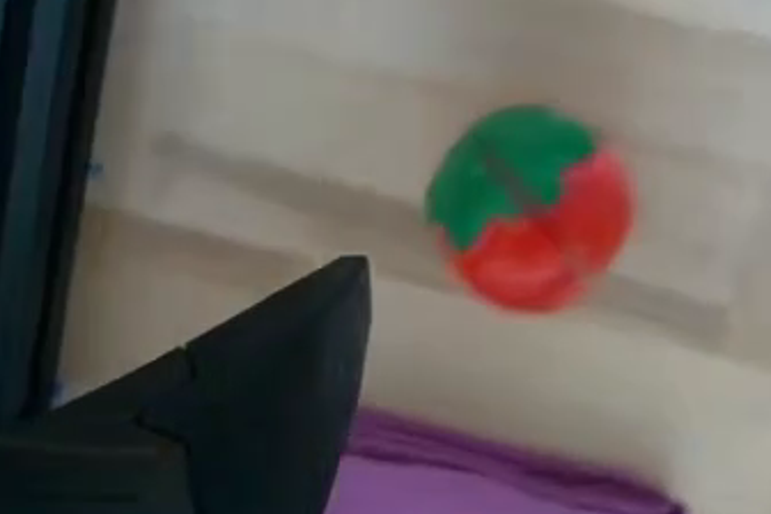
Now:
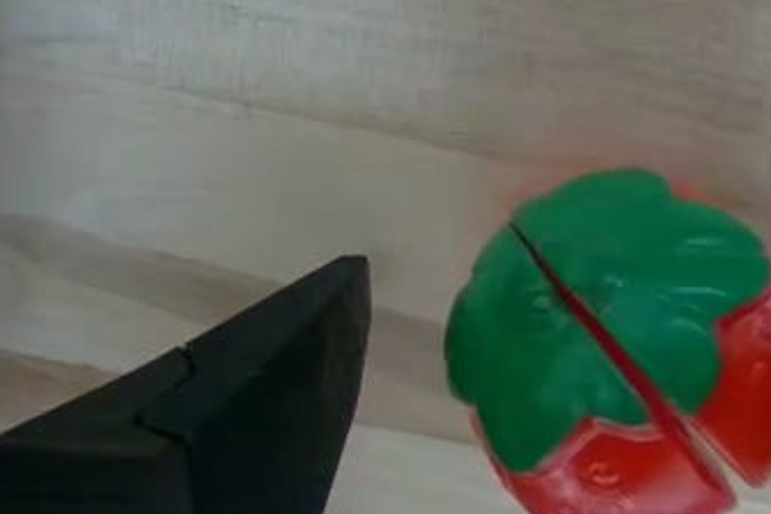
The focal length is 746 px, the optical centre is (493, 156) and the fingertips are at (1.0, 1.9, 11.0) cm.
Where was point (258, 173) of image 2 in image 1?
[316, 105]
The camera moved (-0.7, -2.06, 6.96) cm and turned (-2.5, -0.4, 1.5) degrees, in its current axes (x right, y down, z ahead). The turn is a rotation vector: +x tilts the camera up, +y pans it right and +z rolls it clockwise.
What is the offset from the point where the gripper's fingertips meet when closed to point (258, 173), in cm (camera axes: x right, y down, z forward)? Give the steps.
In image 1: (316, 105)
Lens distortion: small
Without the rotation = (316, 105) rotated by (2.5, 0.4, -1.5) degrees = (319, 77)
Disparity in y = 77 - 173 = -96 px
Pixels from centre = 77 - 156 = -79 px
Depth = (focal length * move down - pixels from centre * move ahead) / disparity = (746 * (-2.06) - (-79) * 6.96) / (-96) = (-1536.76 - (-549.84)) / (-96) = -986.92 / (-96) = 10.3 cm
Right of the camera = (x - centre x) * depth / focal length = (258 - 493) * 10.3 / 746 = -3.2 cm
Down from the camera = (y - centre y) * depth / focal length = (173 - 156) * 10.3 / 746 = 0.2 cm
From the fingertips = (right, down, depth) - fingertips = (-3.2, 0.2, 10.3) - (1.0, 1.9, 11.0) = (-4.2, -1.7, -0.7) cm
Between the fingers? no
